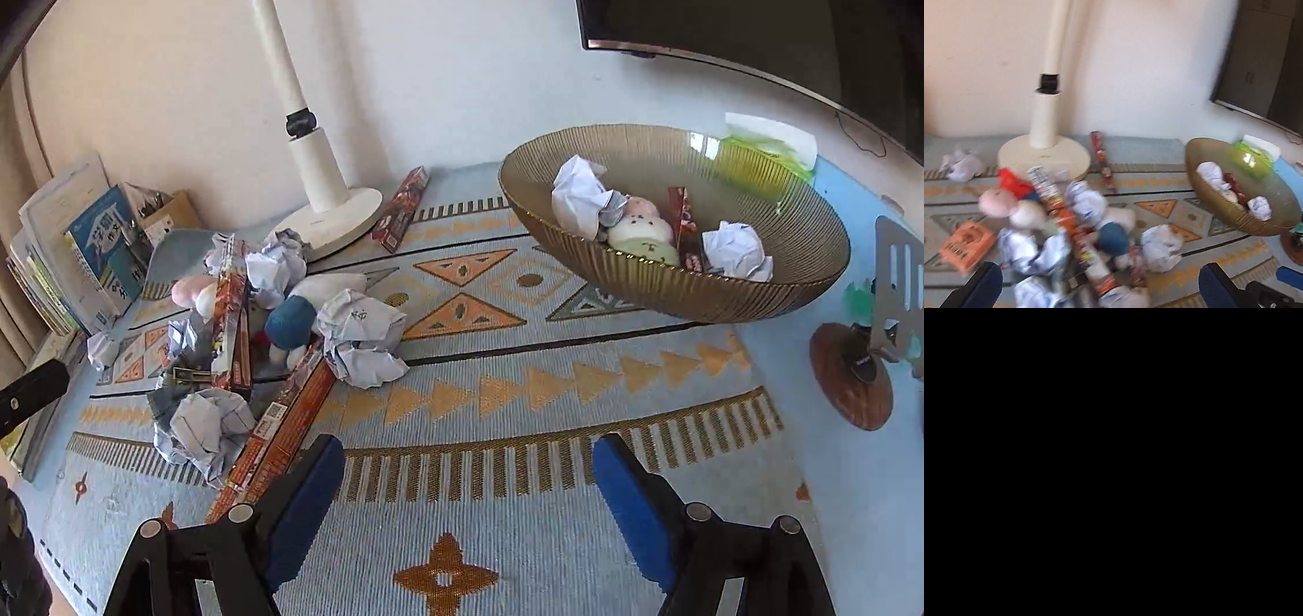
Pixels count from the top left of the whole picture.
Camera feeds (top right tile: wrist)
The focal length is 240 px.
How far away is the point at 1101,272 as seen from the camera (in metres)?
0.193

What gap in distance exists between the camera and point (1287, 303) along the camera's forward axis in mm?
130

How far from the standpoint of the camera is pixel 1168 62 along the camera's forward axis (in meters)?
0.483

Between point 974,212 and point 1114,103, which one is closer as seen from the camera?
point 974,212

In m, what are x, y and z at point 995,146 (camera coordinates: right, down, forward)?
(-0.216, -0.021, 0.400)

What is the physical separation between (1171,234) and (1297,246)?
0.335 metres

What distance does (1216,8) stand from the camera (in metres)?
0.436

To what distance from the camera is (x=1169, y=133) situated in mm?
585

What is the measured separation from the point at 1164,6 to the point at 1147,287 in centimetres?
48.9

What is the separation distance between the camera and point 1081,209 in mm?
247

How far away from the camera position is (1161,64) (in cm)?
47.9

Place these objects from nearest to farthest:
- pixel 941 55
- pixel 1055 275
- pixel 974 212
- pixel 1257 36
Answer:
pixel 1055 275 < pixel 974 212 < pixel 941 55 < pixel 1257 36

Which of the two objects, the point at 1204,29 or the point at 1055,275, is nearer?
the point at 1055,275

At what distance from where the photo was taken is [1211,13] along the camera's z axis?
1.448 feet

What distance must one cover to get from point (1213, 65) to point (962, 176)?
571 millimetres

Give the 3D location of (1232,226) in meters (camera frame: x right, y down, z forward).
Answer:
(0.195, 0.109, 0.336)

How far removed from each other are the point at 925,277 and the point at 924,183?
17.3 centimetres
